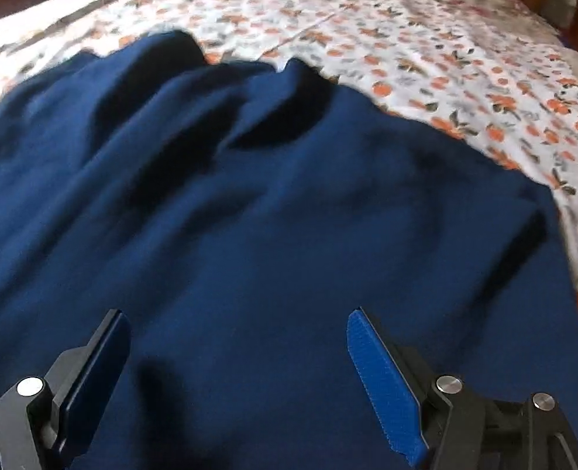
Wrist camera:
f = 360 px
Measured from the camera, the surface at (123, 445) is 9.8 centimetres away.
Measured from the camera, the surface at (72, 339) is 11.9 centimetres away.
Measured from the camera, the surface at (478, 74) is 46.1 centimetres away.
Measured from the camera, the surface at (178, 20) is 46.1 centimetres away.
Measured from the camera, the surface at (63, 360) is 7.6 centimetres away.
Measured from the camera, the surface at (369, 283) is 16.6 centimetres away.
